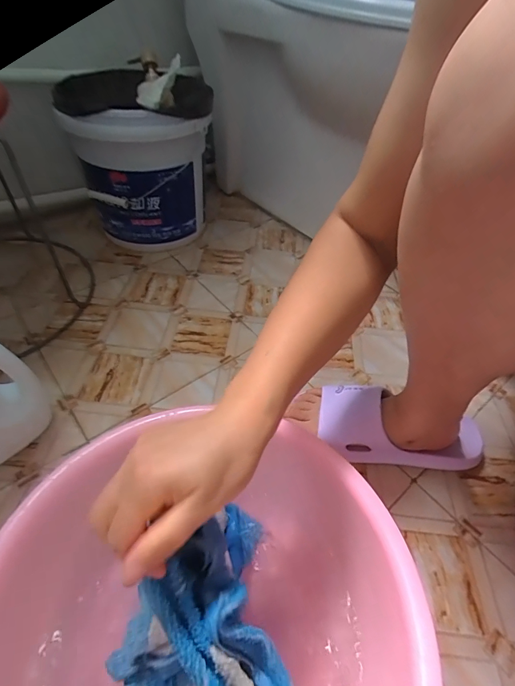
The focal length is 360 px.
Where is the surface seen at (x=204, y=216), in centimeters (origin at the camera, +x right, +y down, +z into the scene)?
(-11.7, -27.8, 78.4)

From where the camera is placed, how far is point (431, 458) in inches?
18.00

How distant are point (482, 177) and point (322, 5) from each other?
3.135 ft

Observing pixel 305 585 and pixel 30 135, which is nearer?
pixel 305 585

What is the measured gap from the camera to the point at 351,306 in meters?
0.310

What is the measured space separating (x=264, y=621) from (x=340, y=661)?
73mm

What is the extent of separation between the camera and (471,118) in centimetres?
14.4

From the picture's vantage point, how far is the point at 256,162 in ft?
3.157

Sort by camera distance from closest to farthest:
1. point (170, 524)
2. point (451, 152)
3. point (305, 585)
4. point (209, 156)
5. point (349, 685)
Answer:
1. point (451, 152)
2. point (170, 524)
3. point (349, 685)
4. point (305, 585)
5. point (209, 156)

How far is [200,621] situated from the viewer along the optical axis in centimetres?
23.2

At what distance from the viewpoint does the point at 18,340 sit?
22.11 inches

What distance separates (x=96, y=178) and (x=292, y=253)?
0.404 m

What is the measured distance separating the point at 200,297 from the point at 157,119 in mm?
288

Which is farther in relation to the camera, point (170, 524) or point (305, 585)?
point (305, 585)

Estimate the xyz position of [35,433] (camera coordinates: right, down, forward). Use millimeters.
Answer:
(-280, 114, 449)

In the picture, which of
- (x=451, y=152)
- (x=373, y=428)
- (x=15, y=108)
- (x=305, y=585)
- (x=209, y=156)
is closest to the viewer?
(x=451, y=152)

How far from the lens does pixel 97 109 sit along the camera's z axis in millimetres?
532

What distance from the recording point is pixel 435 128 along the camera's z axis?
0.527 ft

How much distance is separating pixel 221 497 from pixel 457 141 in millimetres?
222

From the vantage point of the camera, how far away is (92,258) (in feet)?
2.324

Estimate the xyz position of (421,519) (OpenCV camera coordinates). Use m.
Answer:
(0.193, 0.207, 0.419)

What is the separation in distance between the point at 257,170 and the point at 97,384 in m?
0.751

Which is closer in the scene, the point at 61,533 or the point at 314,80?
the point at 61,533
